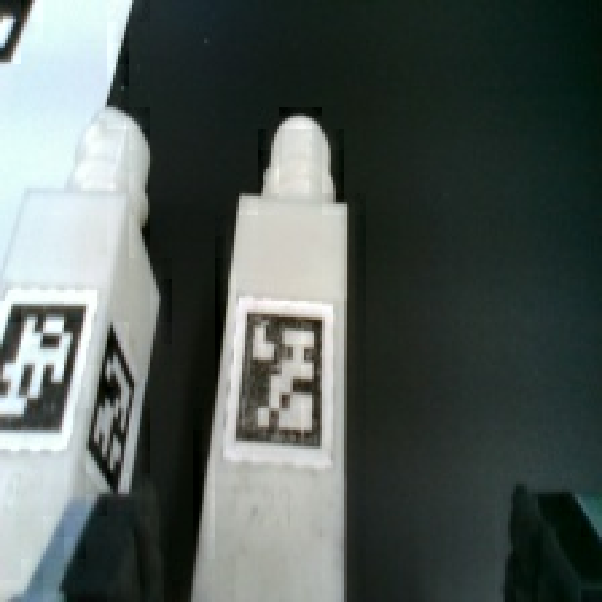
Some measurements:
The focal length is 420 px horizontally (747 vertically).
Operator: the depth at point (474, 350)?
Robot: 5.3 inches
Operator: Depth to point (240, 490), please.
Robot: 3.5 inches
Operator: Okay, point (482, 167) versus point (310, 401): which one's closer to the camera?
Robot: point (310, 401)
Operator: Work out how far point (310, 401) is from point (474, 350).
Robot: 2.6 inches
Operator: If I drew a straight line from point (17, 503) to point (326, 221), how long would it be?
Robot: 3.1 inches
